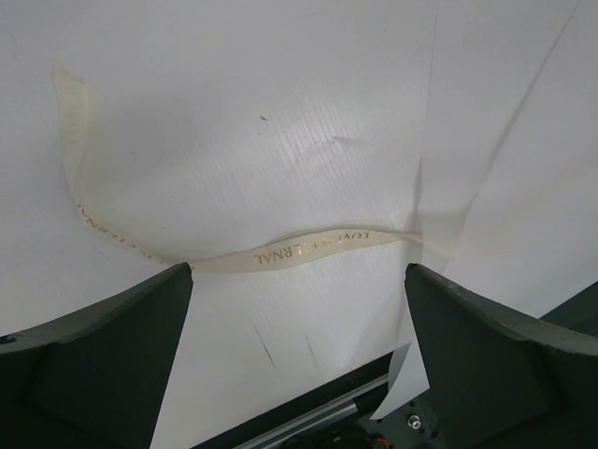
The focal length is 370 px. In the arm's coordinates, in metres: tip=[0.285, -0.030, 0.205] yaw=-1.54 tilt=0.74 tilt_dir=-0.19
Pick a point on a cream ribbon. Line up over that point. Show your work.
Cream ribbon: pixel (287, 253)
Going straight down, the gripper lands at: (259, 214)
Gap right in the picture ≈ 0.025 m
Gap up in the picture ≈ -0.036 m
Picture right, in the arm's axes = (cos(yaw), sin(yaw)) = (cos(-1.54), sin(-1.54)) = (0.031, -1.000)
Picture up, in the arm's axes = (-sin(yaw), cos(yaw)) = (1.000, 0.031)
Move = gap right · picture right + gap up · picture up = 0.025 · (0.031, -1.000) + (-0.036) · (1.000, 0.031) = (-0.035, -0.026) m
New position = tip + move = (0.285, -0.030) + (-0.035, -0.026) = (0.250, -0.056) m
Distance to move = √((-0.035)² + (-0.026)²) = 0.044 m
Lined up before the move (within 0.02 m)? 0.044 ≥ 0.02, so no
